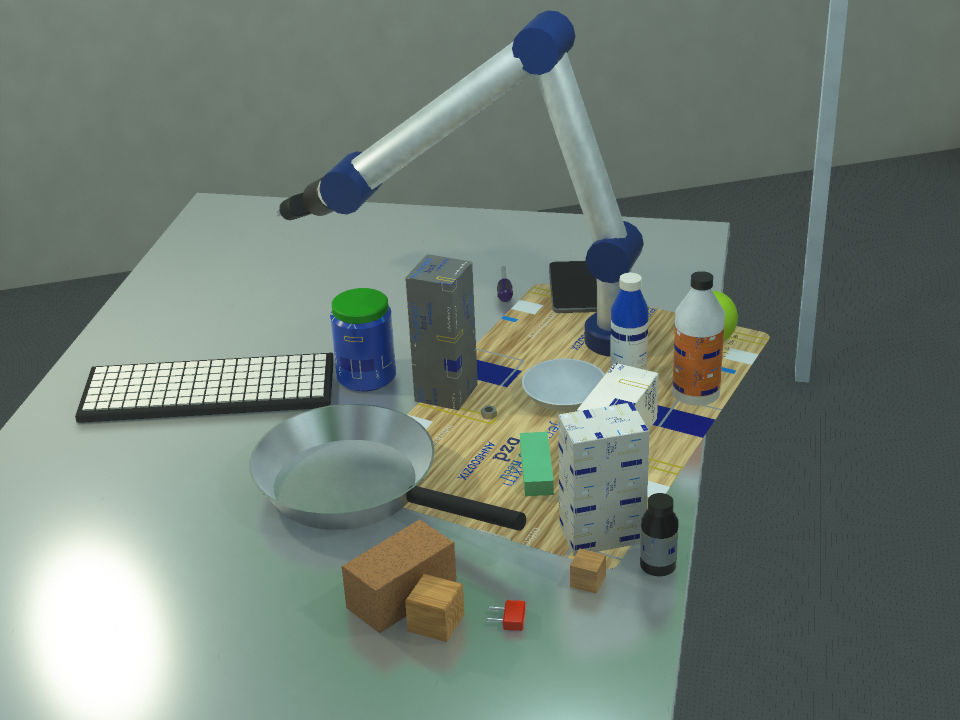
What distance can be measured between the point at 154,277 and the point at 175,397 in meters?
0.402

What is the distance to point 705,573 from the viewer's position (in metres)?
3.014

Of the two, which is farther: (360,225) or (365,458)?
(360,225)

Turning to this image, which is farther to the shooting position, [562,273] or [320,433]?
[562,273]

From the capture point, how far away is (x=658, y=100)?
4.392 m

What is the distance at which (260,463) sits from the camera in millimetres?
1873

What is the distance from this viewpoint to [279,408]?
6.653 ft

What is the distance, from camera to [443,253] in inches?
95.07

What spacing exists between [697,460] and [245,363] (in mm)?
680

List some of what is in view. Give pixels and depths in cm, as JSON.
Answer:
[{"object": "pan", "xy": [355, 469], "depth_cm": 190.0}, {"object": "charger", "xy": [511, 615], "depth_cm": 163.7}]

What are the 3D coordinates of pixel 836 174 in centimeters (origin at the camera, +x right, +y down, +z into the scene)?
(114.9, -59.8, 462.5)

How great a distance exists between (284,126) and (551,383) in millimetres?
2295

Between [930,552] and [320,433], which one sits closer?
[320,433]

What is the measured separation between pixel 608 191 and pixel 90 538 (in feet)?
2.757

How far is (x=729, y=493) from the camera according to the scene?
324.1 cm

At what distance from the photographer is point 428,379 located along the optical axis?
2007 millimetres

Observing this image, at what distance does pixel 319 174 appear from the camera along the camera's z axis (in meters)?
4.237

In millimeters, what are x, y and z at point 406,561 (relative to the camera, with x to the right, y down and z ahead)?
(-84, 231, 1645)
